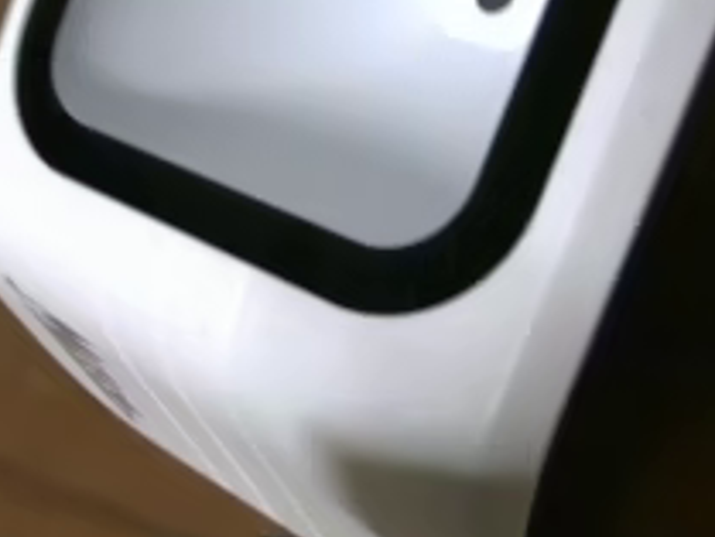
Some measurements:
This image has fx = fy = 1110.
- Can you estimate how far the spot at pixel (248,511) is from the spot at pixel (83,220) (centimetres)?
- They're about 6.5 cm apart.
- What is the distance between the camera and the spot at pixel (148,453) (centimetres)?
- It's roughly 18.6 cm from the lens.
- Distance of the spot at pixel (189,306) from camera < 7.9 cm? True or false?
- False
